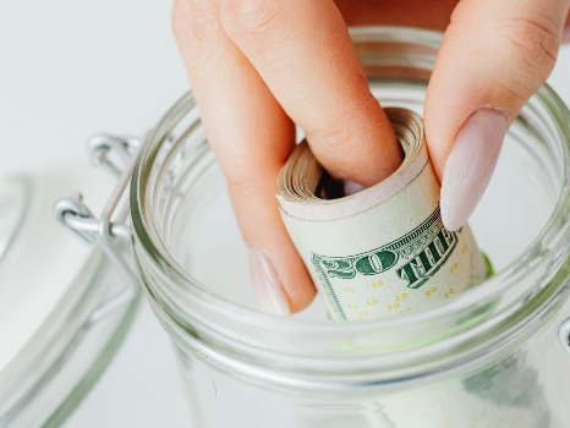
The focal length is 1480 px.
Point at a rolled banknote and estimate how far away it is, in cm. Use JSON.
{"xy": [378, 232], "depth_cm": 27.4}
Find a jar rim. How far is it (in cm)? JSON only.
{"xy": [306, 328], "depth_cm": 26.2}
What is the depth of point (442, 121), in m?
0.284
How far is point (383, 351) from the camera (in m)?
0.265
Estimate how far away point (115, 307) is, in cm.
35.9
